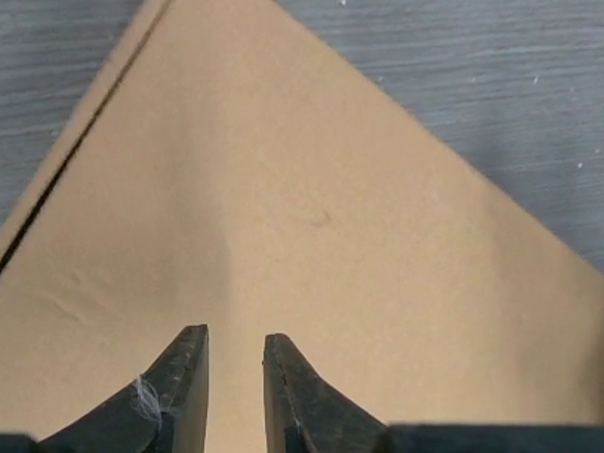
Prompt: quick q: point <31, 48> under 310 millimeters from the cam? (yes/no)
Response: Yes.

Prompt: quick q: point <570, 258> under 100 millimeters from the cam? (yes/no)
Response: No.

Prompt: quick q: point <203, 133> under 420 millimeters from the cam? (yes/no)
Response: Yes.

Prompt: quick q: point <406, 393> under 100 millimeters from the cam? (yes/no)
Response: No.

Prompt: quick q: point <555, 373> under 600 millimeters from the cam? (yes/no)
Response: Yes.

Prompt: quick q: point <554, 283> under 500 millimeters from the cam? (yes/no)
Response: Yes.

